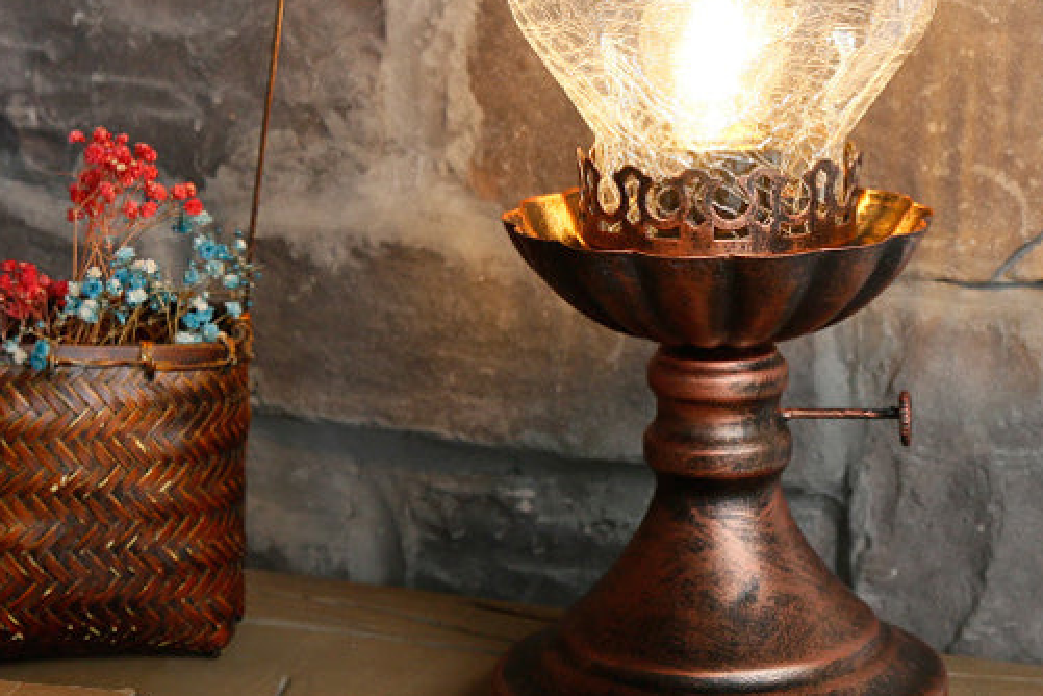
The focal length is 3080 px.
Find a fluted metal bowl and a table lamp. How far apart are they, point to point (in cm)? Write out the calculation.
Fluted metal bowl: at (719, 278), depth ~ 95.6 cm
Table lamp: at (719, 146), depth ~ 99.0 cm
Gap in the image plane ~ 4.0 cm
Depth gap = 99.0 - 95.6 = 3.4 cm
Straight-line distance = sqrt(gap in the image plane**2 + depth gap**2) = sqrt(4.0**2 + 3.4**2) = 5.2 cm
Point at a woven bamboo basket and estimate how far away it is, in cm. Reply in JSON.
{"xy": [78, 444], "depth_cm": 105.1}
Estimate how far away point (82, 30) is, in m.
1.224
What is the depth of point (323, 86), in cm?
119.2
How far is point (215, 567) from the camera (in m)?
1.083
